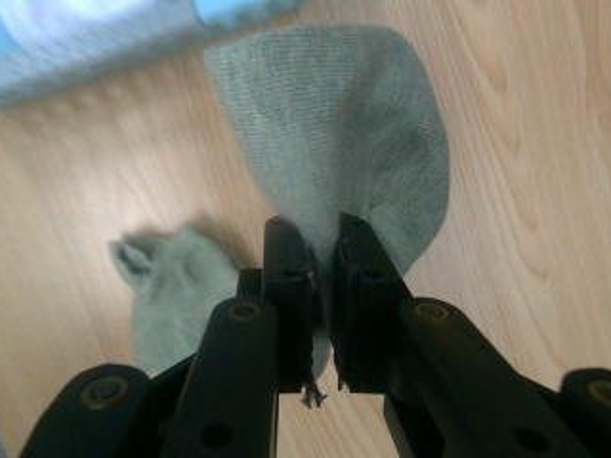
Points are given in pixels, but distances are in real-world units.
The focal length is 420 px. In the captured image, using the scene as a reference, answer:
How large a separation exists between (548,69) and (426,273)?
13.8 centimetres

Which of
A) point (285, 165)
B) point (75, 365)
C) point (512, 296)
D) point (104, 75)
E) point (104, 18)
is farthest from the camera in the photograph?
point (512, 296)

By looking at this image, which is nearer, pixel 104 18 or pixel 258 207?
pixel 104 18

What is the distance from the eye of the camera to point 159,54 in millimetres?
216

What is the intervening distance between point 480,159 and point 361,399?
16.7 cm

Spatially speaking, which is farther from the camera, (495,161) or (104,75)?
(495,161)

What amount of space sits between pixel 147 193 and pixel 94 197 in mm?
30

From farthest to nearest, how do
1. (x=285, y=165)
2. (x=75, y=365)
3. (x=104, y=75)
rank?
(x=75, y=365), (x=104, y=75), (x=285, y=165)

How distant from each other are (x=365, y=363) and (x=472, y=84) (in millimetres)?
215

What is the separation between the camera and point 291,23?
0.224 metres

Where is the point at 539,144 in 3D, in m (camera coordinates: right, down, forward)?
(0.140, -0.051, 0.259)

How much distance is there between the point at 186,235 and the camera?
21.4cm

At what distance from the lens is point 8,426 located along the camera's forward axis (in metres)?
0.239

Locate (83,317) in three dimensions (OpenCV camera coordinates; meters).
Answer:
(-0.132, 0.053, 0.234)

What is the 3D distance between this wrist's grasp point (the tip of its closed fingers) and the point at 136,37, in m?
0.099

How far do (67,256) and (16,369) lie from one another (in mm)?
78

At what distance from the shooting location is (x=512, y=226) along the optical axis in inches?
10.47

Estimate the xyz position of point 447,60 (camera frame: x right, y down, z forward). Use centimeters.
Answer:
(8.0, -9.6, 24.2)

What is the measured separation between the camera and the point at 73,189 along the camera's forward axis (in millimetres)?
222

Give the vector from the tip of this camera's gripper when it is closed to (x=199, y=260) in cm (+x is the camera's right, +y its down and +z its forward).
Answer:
(-5.7, 0.9, 10.9)

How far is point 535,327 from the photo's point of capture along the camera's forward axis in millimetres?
281

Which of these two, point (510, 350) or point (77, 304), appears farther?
point (510, 350)

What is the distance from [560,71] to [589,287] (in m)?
0.137

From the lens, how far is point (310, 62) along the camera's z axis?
0.295ft

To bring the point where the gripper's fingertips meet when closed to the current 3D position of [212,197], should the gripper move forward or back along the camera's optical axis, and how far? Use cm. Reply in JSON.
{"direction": "forward", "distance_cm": 12.2}

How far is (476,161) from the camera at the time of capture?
25.5 centimetres

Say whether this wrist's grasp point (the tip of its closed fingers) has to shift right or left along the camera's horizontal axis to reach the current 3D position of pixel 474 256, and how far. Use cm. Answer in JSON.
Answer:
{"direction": "right", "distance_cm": 10.4}
